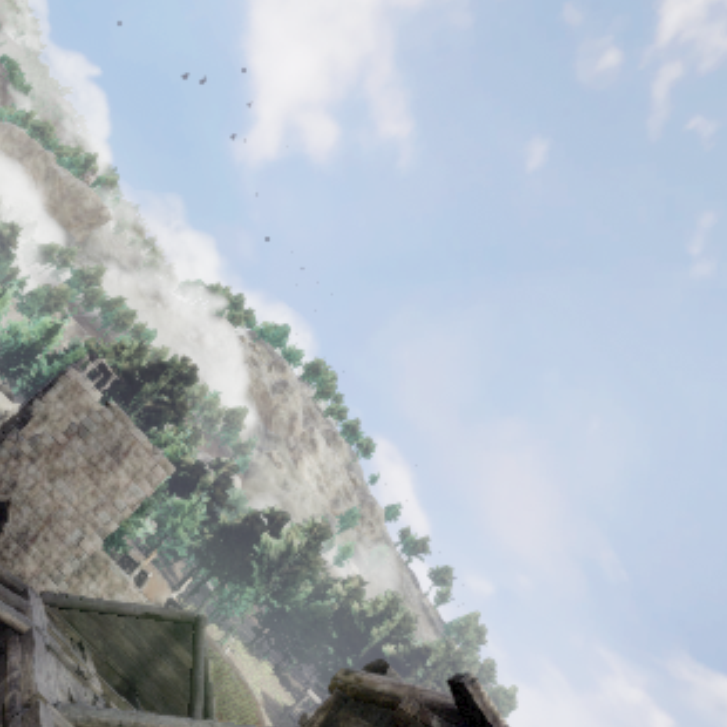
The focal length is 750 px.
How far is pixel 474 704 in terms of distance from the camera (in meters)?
6.89

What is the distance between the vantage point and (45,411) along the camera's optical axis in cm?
3531

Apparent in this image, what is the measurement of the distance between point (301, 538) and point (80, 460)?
131 feet

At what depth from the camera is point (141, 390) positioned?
238ft

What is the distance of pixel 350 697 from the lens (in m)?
9.77

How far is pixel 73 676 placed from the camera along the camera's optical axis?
19.6 meters

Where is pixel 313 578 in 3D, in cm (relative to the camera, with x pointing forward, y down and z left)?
(6596, 1816, 490)

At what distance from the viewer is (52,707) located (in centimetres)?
1506

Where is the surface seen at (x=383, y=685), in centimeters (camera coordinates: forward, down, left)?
(945, 384, -15)

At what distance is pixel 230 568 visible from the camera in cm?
6797

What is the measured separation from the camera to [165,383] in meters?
77.0

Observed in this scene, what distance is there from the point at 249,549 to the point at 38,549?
39949 mm

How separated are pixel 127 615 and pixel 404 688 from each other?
1801 cm

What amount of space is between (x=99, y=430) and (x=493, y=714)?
90.2ft

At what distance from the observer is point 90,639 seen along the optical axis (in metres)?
24.2

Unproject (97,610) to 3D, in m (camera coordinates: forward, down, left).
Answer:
(24.11, 7.95, 8.79)
